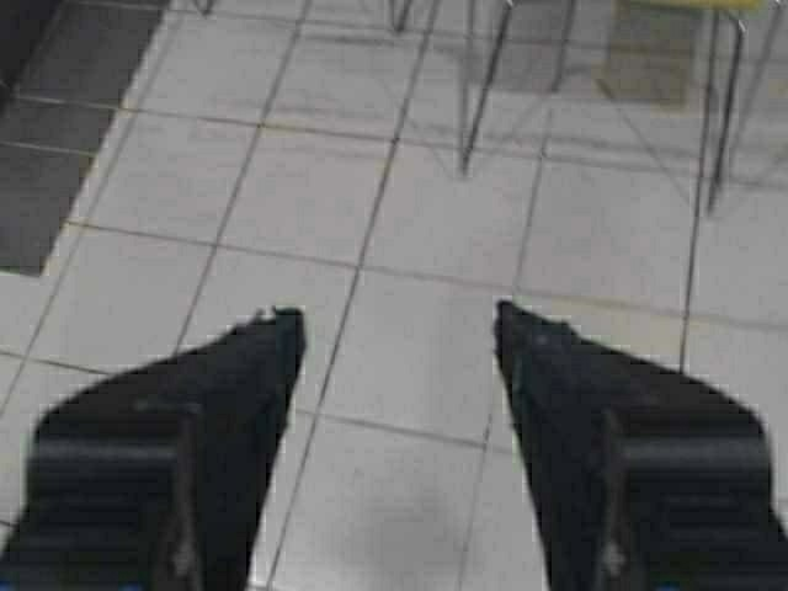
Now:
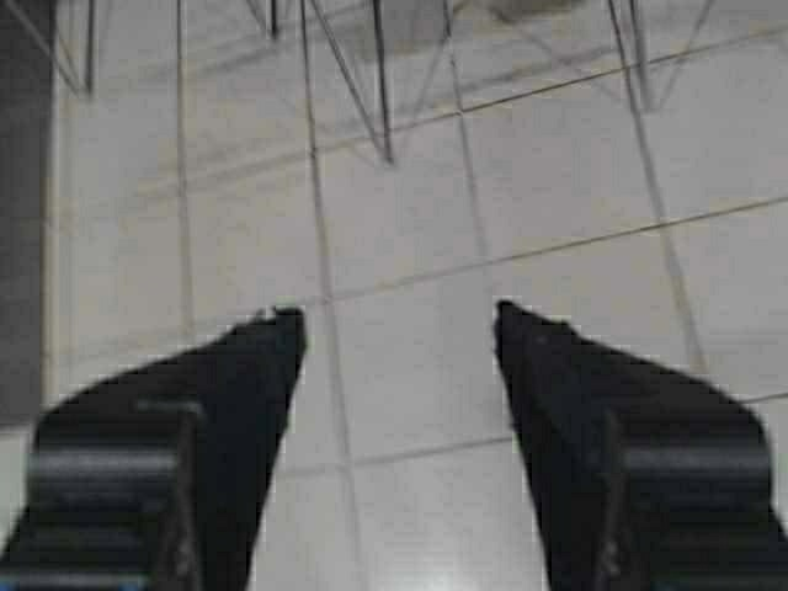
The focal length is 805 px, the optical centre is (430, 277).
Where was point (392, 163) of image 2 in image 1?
[464, 176]
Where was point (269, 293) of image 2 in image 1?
[306, 241]
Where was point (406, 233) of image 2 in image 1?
[454, 240]
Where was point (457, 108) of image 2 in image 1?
[540, 153]
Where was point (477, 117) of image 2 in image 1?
[555, 167]
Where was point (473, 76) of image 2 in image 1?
[564, 132]
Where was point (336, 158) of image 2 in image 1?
[415, 153]
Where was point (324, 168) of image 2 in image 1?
[400, 157]
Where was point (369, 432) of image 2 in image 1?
[354, 401]
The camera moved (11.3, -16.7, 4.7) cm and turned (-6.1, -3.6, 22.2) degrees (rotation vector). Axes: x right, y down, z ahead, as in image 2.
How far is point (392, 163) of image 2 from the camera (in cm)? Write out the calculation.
Same point in image 1: (464, 176)
Lens distortion: small
Corrected for the turn = (464, 176) rotated by (6.1, 3.6, -22.2) degrees = (456, 74)
Shift in y = 74 - 163 = -89 px
Pixels from centre = 74 - 277 = -203 px
Depth = (focal length · move down - pixels from centre · move ahead) / shift = (805 · (-16.7) - (-203) · 4.7) / (-89) = (-13443.5 - (-954.1)) / (-89) = -12489.4 / (-89) = 140.3 cm
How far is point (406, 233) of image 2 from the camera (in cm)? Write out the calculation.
Same point in image 1: (454, 240)
Lens distortion: small
Corrected for the turn = (454, 240) rotated by (6.1, 3.6, -22.2) degrees = (472, 139)
Shift in y = 139 - 233 = -94 px
Pixels from centre = 139 - 277 = -138 px
Depth = (focal length · move down - pixels from centre · move ahead) / shift = (805 · (-16.7) - (-138) · 4.7) / (-94) = (-13443.5 - (-648.6)) / (-94) = -12794.9 / (-94) = 136.1 cm
